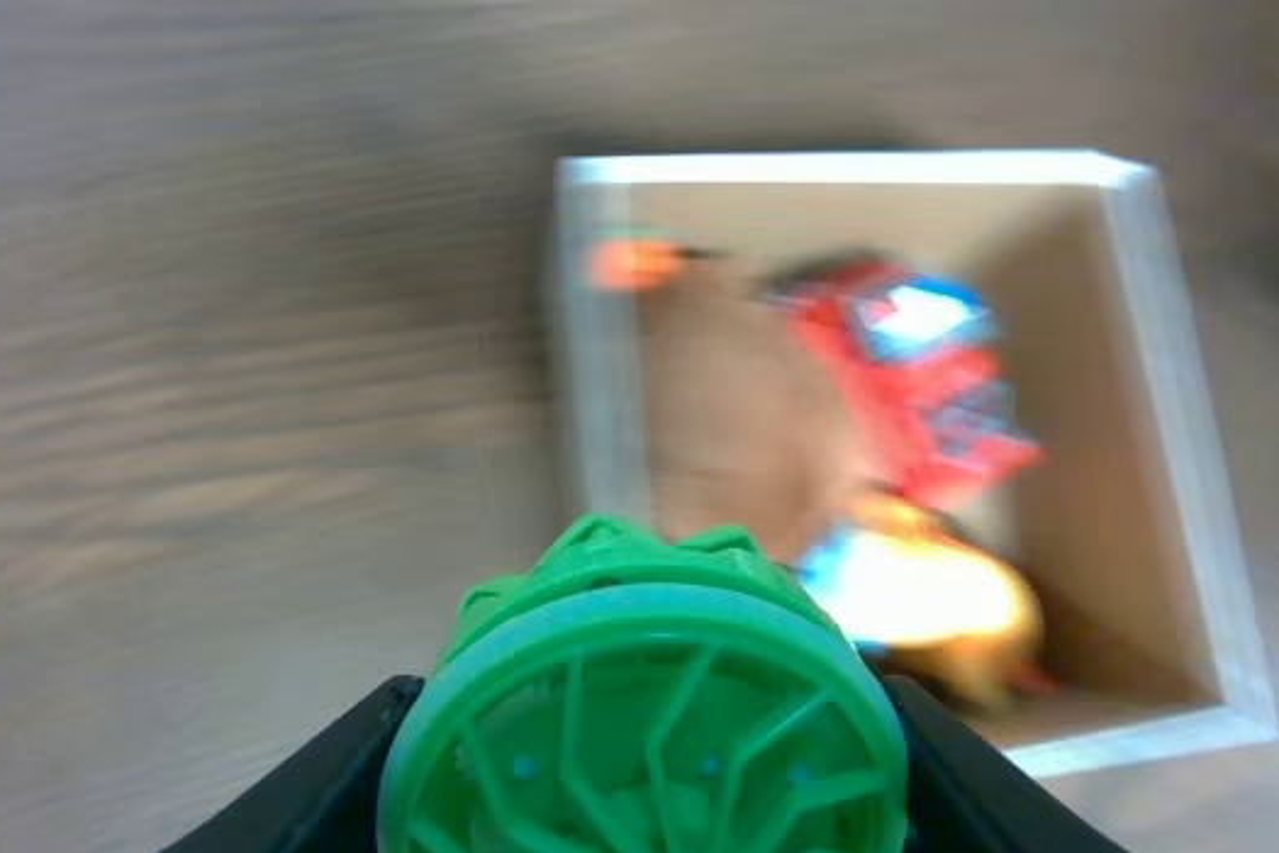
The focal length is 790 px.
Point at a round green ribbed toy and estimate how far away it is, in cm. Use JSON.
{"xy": [649, 734], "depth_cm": 7.3}
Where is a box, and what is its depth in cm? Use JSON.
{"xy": [1034, 222], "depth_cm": 29.8}
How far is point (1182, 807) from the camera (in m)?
0.337
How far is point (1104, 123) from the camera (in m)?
0.400
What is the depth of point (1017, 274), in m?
0.309
